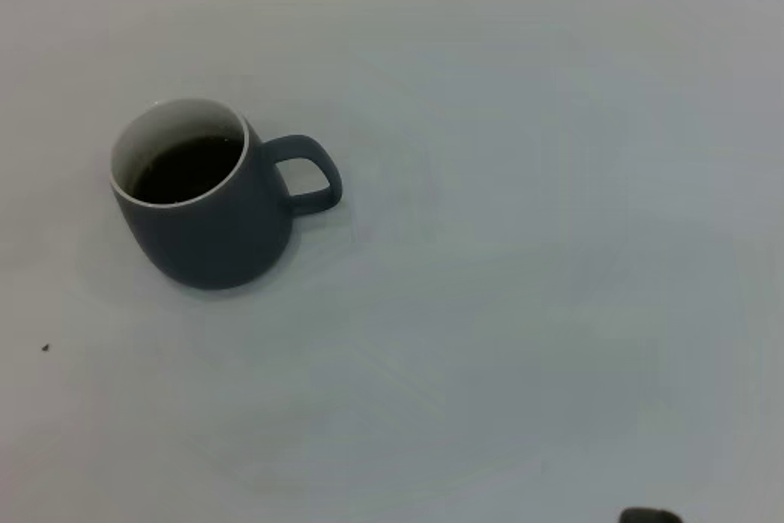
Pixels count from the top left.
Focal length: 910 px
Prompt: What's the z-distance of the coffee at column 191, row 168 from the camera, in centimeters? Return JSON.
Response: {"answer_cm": 57.5}

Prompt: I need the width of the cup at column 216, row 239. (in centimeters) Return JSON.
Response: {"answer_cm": 11.8}

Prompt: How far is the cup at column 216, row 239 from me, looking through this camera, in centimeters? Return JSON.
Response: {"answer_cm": 51.9}

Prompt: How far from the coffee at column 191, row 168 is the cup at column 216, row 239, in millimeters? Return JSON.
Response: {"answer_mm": 80}

